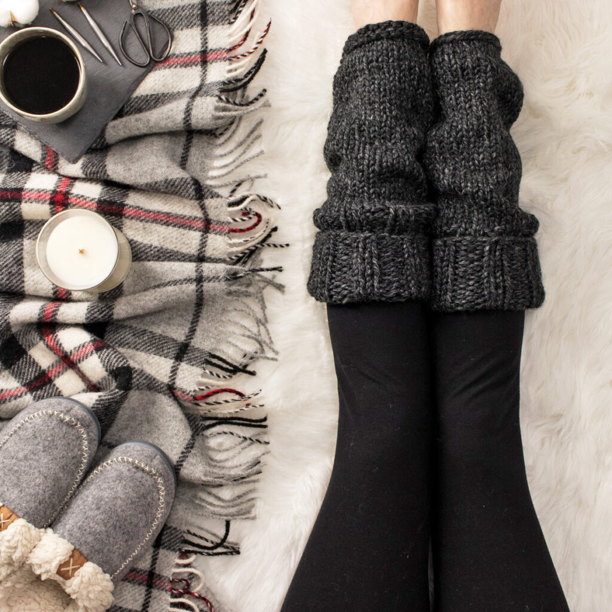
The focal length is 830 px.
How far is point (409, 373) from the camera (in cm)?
81.4
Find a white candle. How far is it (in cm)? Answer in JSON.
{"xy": [82, 251], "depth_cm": 81.9}
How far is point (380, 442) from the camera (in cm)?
79.7
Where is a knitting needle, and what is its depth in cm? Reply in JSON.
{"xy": [76, 35], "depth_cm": 86.5}
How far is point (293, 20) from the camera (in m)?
0.905
